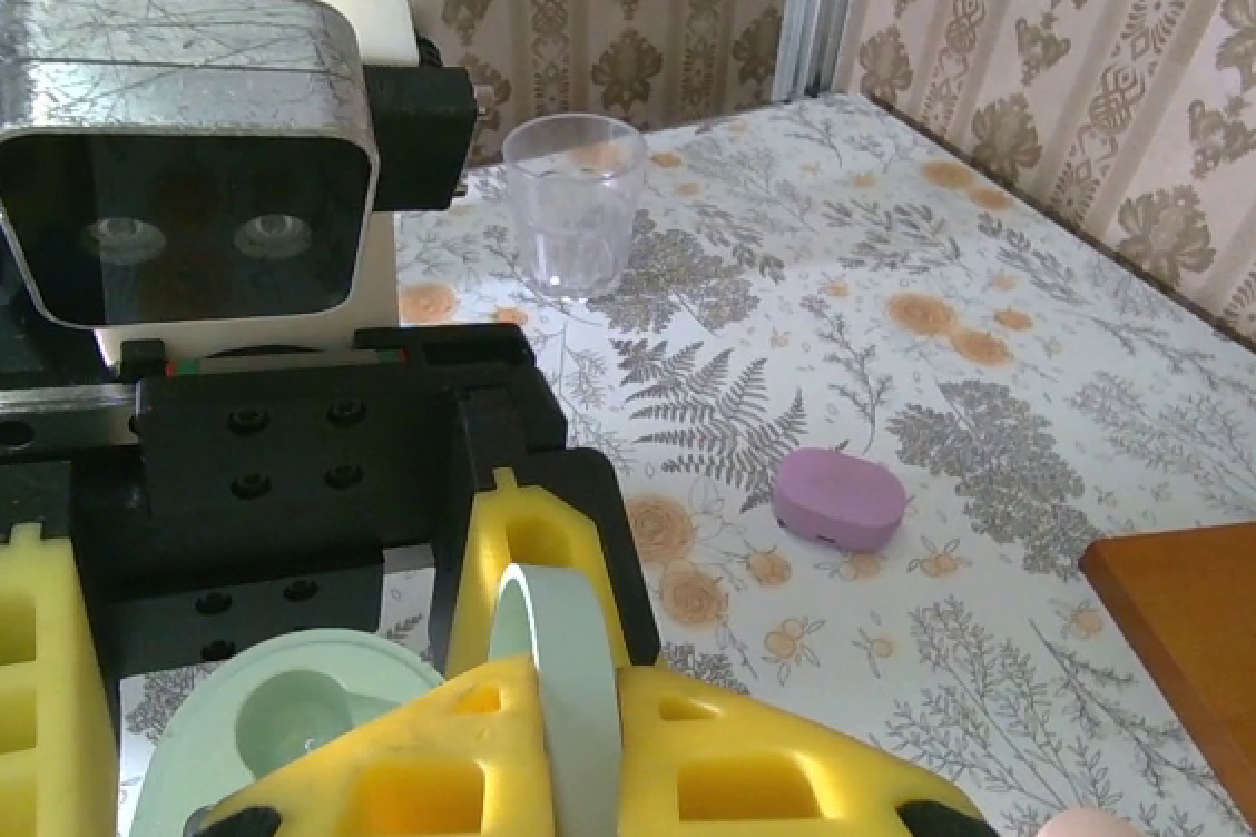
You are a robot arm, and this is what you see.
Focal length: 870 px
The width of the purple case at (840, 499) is 6 cm.
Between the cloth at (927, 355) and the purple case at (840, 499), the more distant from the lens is the cloth.
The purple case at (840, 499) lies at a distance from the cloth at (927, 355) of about 15 cm.
